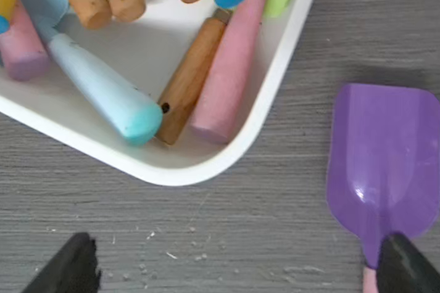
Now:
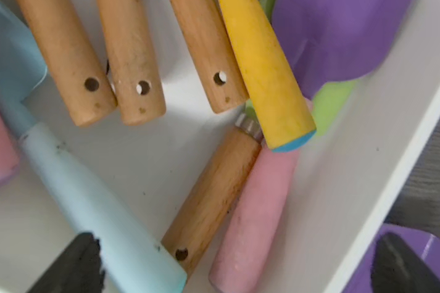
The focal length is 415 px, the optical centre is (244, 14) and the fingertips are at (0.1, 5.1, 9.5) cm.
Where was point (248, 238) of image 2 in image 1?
[214, 84]
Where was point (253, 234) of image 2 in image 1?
[218, 80]
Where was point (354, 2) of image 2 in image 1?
out of view
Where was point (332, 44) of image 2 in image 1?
out of view
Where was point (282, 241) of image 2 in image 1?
[253, 90]
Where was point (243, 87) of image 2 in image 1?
out of view
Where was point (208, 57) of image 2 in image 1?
out of view
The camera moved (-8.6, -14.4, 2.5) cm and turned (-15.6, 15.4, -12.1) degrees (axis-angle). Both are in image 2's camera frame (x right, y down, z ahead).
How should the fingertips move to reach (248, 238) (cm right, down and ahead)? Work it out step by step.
Match in image 1: (214, 84)
Lens distortion: small
Corrected for the turn = (214, 84) rotated by (15.6, -15.4, 12.1) degrees = (95, -50)
Parallax in y = -50 − 238 = -288 px
Pixels from centre = -50 − 14 = -64 px
Depth = (focal length × move down − pixels from centre × move ahead) / parallax = (415 × (-14.4) − (-64) × 2.5) / (-288) = (-5976 − (-160)) / (-288) = -5816 / (-288) = 20.2 cm
Right of the camera ≈ 0.2 cm
Down from the camera ≈ 10.2 cm
From the fingertips = (right, down, depth) − fingertips = (0.2, 10.2, 20.2) − (0.1, 5.1, 9.5) = (0.1, 5.1, 10.7) cm
Is that point where the fingertips would close? no
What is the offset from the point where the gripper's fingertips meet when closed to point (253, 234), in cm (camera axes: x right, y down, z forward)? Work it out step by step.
Match in image 1: (218, 80)
Lens distortion: small
Corrected for the turn = (218, 80) rotated by (15.6, -15.4, 12.1) degrees = (100, -53)
Parallax in y = -53 − 234 = -287 px
Pixels from centre = -53 − 14 = -67 px
Depth = (focal length × move down − pixels from centre × move ahead) / parallax = (415 × (-14.4) − (-67) × 2.5) / (-287) = (-5976 − (-167.5)) / (-287) = -5808.5 / (-287) = 20.2 cm
Right of the camera ≈ 0.5 cm
Down from the camera ≈ 10.0 cm
From the fingertips = (right, down, depth) − fingertips = (0.5, 10.0, 20.2) − (0.1, 5.1, 9.5) = (0.4, 4.9, 10.7) cm
Is that point where the fingertips would close? no
